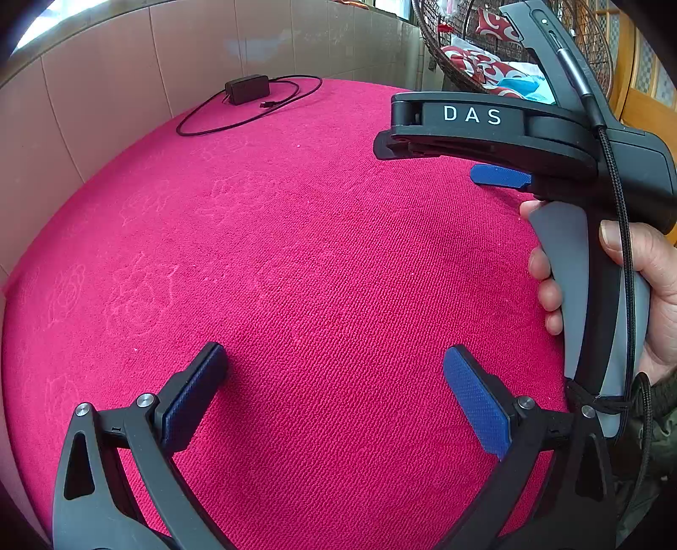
what's the real distance the spot at pixel column 303, row 214 to the spot at pixel column 261, row 160
Roughly is fine. Use a full sentence.
The segment joining the spot at pixel column 303, row 214 and the spot at pixel column 261, row 160 has a length of 4 inches.

Estimate, in the real 3D scene, the distance from the spot at pixel column 248, row 268 to the spot at pixel column 398, row 471. Roughly is fine. Use a full sentence.
Taking depth into account, the spot at pixel column 248, row 268 and the spot at pixel column 398, row 471 are 5 inches apart.

Estimate the true distance between the spot at pixel column 323, row 461 and the spot at pixel column 211, row 292. Roughly is fine. Use a full sentence.
In the real scene, the spot at pixel column 323, row 461 and the spot at pixel column 211, row 292 are separated by 4 inches, point to point.

Which one is more distant from the lens: the spot at pixel column 248, row 268 or the spot at pixel column 398, row 471? Use a full sentence.
Comparing the spot at pixel column 398, row 471 and the spot at pixel column 248, row 268, the more distant object is the spot at pixel column 248, row 268.

